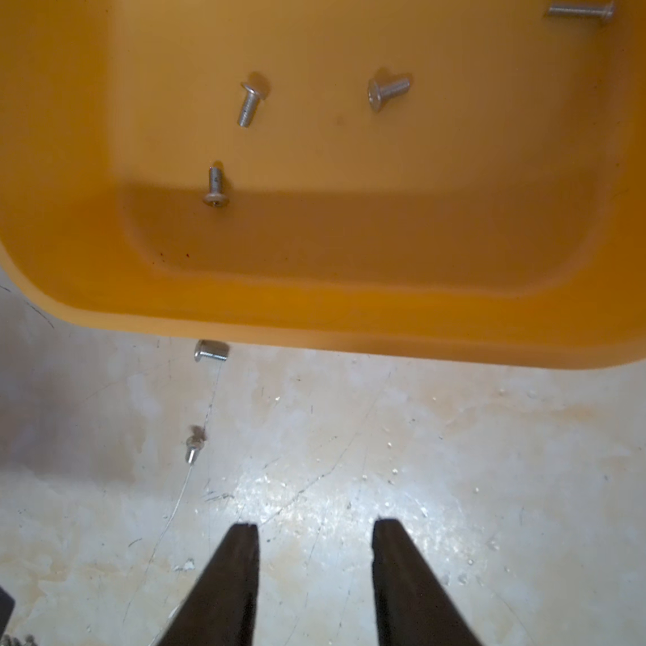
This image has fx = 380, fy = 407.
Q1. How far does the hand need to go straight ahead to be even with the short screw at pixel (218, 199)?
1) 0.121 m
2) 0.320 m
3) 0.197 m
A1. 1

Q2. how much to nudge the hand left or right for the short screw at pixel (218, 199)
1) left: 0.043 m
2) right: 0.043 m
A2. 1

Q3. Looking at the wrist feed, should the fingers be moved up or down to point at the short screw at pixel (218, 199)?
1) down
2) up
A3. 2

